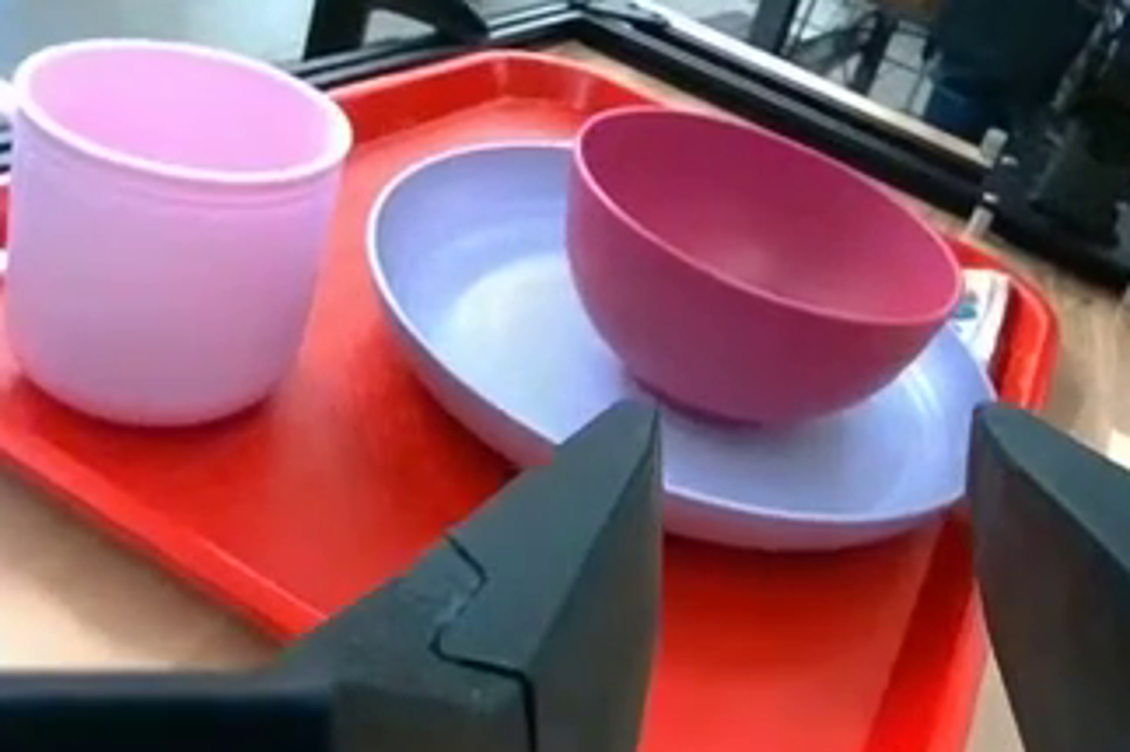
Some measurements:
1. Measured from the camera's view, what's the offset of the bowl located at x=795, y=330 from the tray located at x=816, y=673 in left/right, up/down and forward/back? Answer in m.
left 0.005, up 0.100 and forward 0.016
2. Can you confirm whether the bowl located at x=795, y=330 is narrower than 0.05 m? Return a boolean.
False
